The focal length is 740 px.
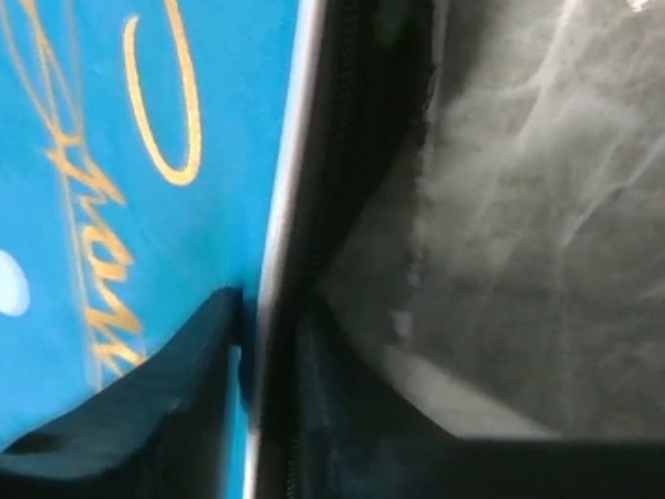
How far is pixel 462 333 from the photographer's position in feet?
0.45

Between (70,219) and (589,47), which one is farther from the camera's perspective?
(70,219)

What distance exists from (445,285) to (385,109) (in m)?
0.04

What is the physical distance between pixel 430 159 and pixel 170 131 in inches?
2.04

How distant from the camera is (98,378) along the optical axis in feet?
0.60

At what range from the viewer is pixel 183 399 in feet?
0.31

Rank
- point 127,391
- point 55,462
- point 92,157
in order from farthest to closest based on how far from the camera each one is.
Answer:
1. point 92,157
2. point 127,391
3. point 55,462

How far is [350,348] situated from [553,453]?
76 mm

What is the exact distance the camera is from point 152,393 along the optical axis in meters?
0.09

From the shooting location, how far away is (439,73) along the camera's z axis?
123 millimetres

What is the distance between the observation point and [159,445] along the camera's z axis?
82mm

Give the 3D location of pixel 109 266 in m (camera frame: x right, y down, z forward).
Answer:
(-0.052, 0.004, 0.167)

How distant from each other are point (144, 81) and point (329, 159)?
0.05 meters

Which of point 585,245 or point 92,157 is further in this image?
point 92,157

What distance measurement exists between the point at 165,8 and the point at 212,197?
3.7 centimetres

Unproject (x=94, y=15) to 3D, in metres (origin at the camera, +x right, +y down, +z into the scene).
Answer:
(-0.048, -0.047, 0.143)

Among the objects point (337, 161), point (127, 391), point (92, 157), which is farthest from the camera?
point (92, 157)

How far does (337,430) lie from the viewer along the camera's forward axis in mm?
81

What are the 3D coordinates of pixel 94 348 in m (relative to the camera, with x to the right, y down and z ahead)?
(-0.059, 0.025, 0.181)

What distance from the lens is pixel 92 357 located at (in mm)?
182

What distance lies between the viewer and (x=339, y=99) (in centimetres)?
11.3

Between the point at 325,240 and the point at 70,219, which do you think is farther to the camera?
the point at 70,219

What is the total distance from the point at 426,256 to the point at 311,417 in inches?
1.76
